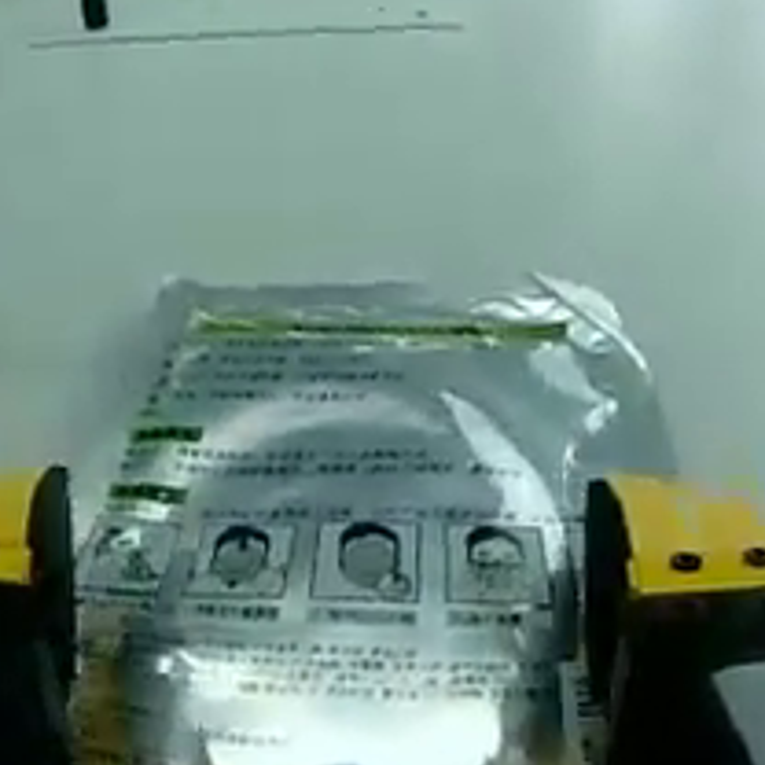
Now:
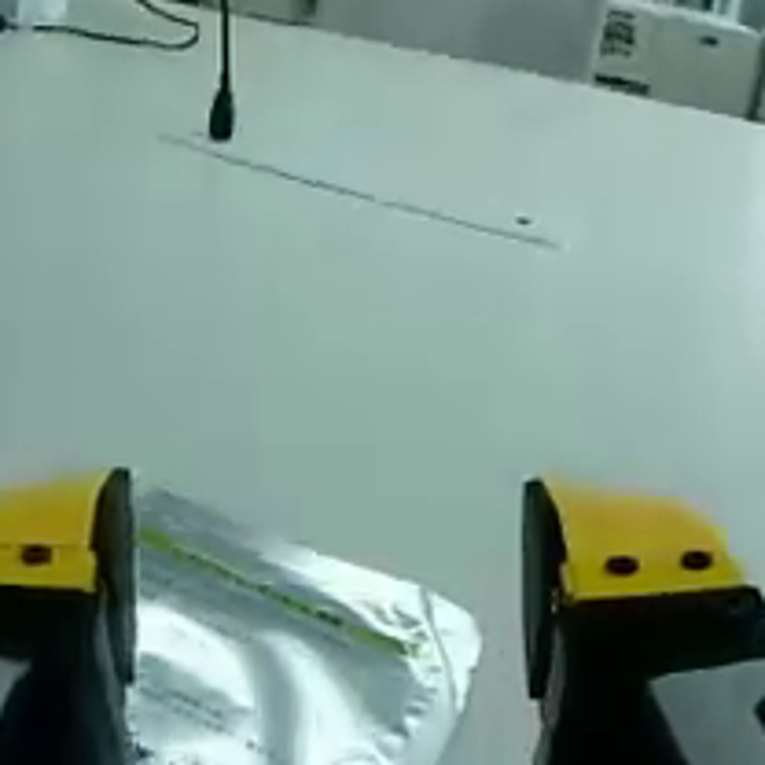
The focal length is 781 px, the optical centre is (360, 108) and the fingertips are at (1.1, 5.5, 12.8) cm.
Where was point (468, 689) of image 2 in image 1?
[633, 345]
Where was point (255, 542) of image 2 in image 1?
[359, 295]
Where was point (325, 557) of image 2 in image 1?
[424, 281]
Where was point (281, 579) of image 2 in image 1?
[399, 315]
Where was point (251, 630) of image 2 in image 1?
[387, 368]
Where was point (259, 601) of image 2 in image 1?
[385, 341]
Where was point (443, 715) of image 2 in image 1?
[622, 368]
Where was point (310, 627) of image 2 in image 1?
[449, 344]
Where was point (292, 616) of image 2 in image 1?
[425, 341]
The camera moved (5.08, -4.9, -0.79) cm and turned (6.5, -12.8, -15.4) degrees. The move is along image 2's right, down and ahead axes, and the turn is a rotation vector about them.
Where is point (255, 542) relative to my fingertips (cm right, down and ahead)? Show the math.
In image 1: (359, 295)
Lens distortion: large, but it mostly cancels out here
With the camera's turn undone = (359, 295) rotated by (-6.5, 12.8, 15.4) degrees = (472, 412)
Disparity in x = 472 - 255 = 217 px
Pixels from centre = 472 - 360 = 112 px
Depth = (focal length × move right - pixels from centre × move ahead) / disparity = (781 × 5.08 - 112 × (-0.79)) / 217 = (3967.48 - (-88.48)) / 217 = 4055.96 / 217 = 18.7 cm
Right of the camera ≈ -2.9 cm
Down from the camera ≈ 11.8 cm
Offset = (right, down, depth) - fingertips = (-2.9, 11.8, 18.7) - (1.1, 5.5, 12.8) = (-4.0, 6.3, 5.9) cm
If I closed now, would that point be between the fingertips? no
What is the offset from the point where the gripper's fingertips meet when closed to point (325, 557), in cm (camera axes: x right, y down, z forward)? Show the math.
In image 1: (424, 281)
Lens distortion: large, but it mostly cancels out here
With the camera's turn undone = (424, 281) rotated by (-6.5, 12.8, 15.4) degrees = (544, 421)
Disparity in x = 544 - 325 = 219 px
Pixels from centre = 544 - 360 = 184 px
Depth = (focal length × move right - pixels from centre × move ahead) / disparity = (781 × 5.08 - 184 × (-0.79)) / 219 = (3967.48 - (-145.36)) / 219 = 4112.84 / 219 = 18.8 cm
Right of the camera ≈ -1.0 cm
Down from the camera ≈ 12.3 cm
Offset = (right, down, depth) - fingertips = (-1.0, 12.3, 18.8) - (1.1, 5.5, 12.8) = (-2.1, 6.8, 6.0) cm
If I closed now, would that point be between the fingertips? no
